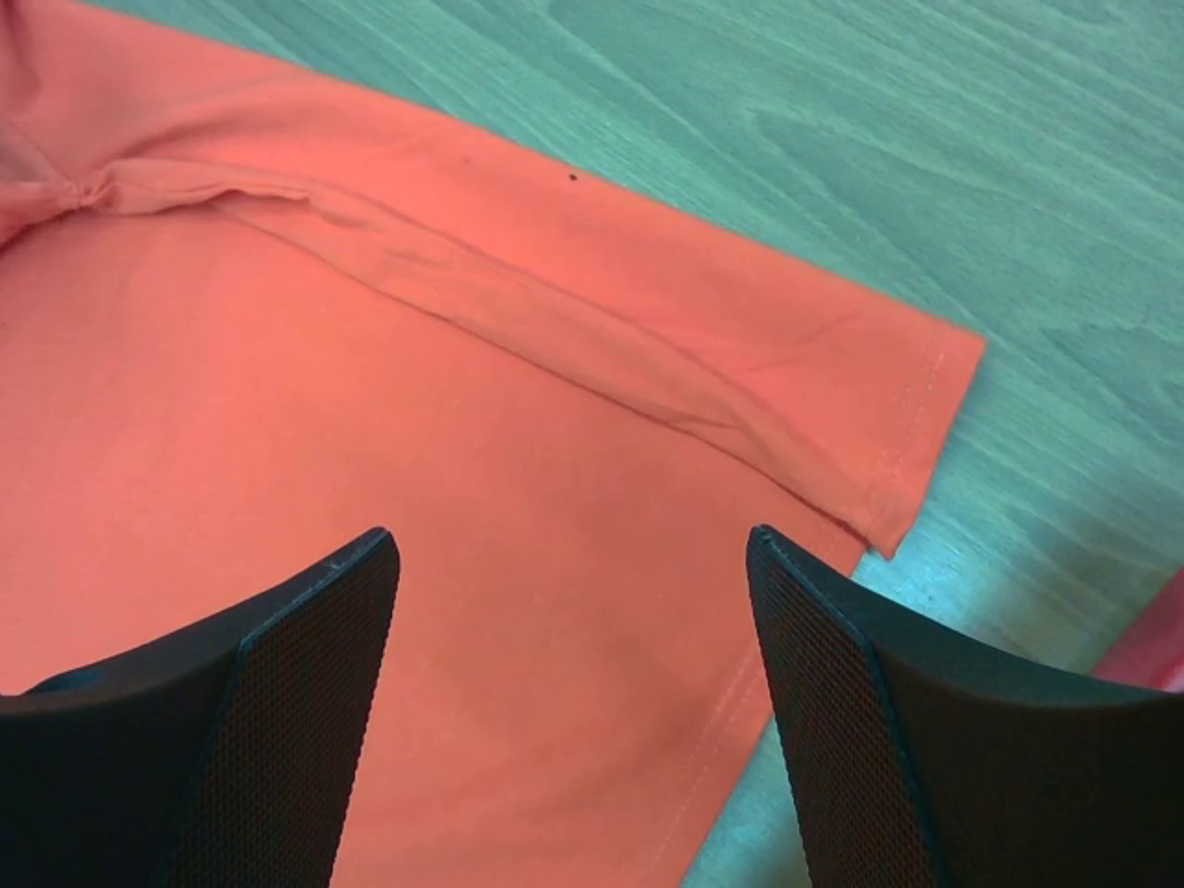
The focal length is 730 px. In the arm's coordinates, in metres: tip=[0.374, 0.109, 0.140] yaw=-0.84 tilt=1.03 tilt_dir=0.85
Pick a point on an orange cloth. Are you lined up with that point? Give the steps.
Orange cloth: pixel (309, 313)
Spot straight below the gripper: (648, 549)
Offset right in the picture ≈ -0.143 m
Offset up in the picture ≈ 0.103 m
Picture right, in the arm's axes = (cos(yaw), sin(yaw)) = (cos(-0.84), sin(-0.84)) = (0.667, -0.745)
Picture up, in the arm's axes = (-sin(yaw), cos(yaw)) = (0.745, 0.667)
Move = offset right × picture right + offset up × picture up = -0.143 × (0.667, -0.745) + 0.103 × (0.745, 0.667) = (-0.019, 0.175) m
New position = tip + move = (0.374, 0.109) + (-0.019, 0.175) = (0.355, 0.284) m
Length of the move = √((-0.019)² + 0.175²) = 0.176 m
Lined up (within 0.02 m)? 0.176 ≥ 0.02, so no
